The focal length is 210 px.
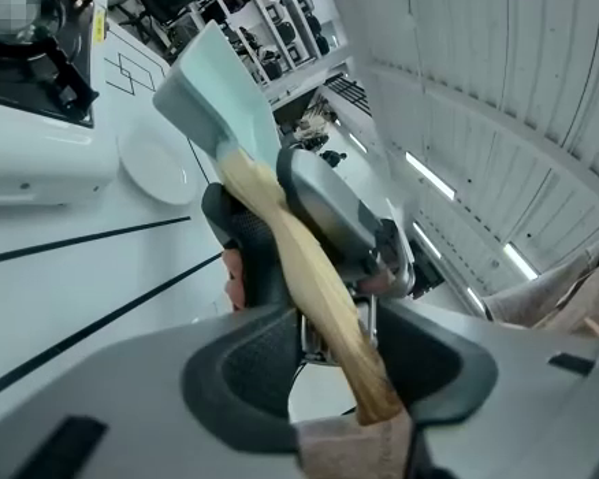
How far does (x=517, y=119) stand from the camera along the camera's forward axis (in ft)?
3.382

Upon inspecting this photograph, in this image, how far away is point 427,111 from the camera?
2271mm

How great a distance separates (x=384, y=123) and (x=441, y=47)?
8.178 ft

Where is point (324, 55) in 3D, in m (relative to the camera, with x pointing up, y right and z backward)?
(2.818, 0.290, -2.413)

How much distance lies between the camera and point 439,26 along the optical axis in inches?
43.07

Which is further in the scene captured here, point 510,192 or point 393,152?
point 393,152

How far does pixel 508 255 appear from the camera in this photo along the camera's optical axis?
7.336ft

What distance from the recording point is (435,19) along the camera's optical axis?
106.7 cm

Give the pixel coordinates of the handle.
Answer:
(316,270)

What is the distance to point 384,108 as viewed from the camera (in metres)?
3.400

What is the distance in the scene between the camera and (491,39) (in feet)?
2.417

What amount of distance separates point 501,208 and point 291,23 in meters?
3.881

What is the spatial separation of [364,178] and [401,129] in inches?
63.12

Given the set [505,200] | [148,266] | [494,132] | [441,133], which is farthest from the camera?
[441,133]

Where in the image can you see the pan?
(216, 106)

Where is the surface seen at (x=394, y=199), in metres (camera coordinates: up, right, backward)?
(0.922, 2.244, -4.485)

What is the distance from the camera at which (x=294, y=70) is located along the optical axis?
2.437 meters

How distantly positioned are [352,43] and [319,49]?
765 mm

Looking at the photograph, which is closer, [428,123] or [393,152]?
[428,123]
